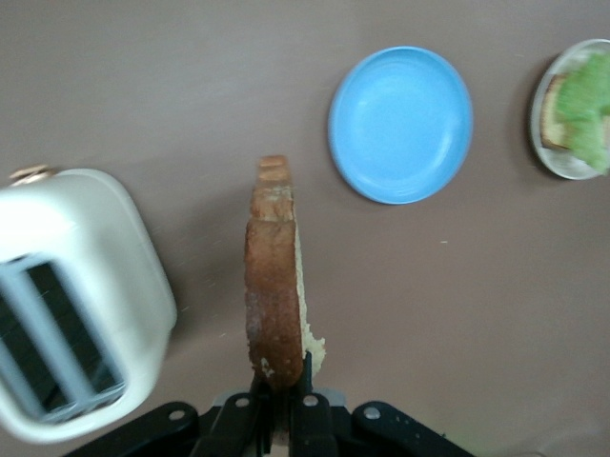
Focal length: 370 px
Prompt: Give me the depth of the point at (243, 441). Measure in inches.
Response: around 3.7 inches

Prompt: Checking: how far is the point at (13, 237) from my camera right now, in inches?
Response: around 10.9 inches

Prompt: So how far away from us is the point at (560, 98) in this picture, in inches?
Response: around 20.5 inches

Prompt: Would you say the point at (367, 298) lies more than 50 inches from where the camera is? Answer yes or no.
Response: no

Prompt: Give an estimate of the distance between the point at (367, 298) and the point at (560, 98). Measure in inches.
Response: around 15.7 inches

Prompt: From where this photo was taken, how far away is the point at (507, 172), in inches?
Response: around 22.2 inches

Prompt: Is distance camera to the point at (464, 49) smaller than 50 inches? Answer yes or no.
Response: yes

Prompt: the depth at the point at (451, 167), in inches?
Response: around 20.3 inches

